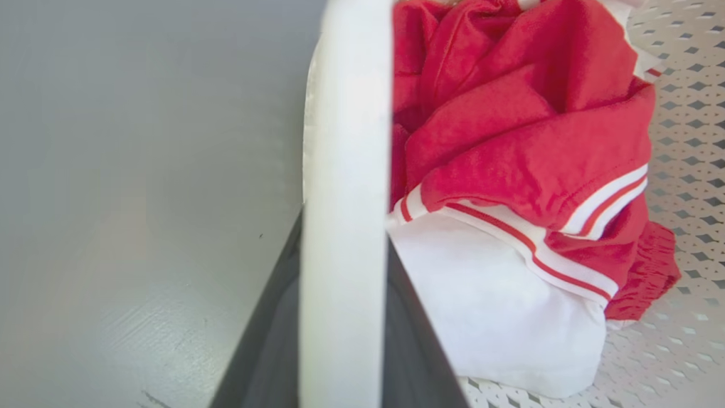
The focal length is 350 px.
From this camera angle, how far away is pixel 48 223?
0.487ft

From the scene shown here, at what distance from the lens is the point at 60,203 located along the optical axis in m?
0.15

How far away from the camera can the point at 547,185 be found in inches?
5.67

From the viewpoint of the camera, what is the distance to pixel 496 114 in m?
0.15

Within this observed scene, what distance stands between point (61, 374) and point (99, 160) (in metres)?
0.11

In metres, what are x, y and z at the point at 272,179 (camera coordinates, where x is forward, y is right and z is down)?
(0.186, -0.050, -0.013)

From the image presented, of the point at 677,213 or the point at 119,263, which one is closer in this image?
the point at 119,263

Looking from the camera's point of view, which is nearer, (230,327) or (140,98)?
(140,98)

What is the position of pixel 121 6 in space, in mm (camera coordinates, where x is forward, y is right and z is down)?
(143, -112, -92)

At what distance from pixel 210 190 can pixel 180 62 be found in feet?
0.21

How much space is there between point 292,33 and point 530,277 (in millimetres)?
172

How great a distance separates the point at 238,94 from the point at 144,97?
4.5 cm

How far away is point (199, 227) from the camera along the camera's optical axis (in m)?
0.18

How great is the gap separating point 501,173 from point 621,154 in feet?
0.18

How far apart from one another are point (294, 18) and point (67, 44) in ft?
0.36

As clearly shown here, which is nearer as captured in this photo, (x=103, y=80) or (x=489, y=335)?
(x=103, y=80)

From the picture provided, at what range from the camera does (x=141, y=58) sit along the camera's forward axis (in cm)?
15.1

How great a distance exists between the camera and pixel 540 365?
0.19 meters

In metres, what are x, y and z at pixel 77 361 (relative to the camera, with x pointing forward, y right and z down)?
(0.163, -0.146, 0.082)

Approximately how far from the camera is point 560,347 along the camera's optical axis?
0.18 metres

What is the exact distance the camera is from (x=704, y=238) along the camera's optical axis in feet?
0.69
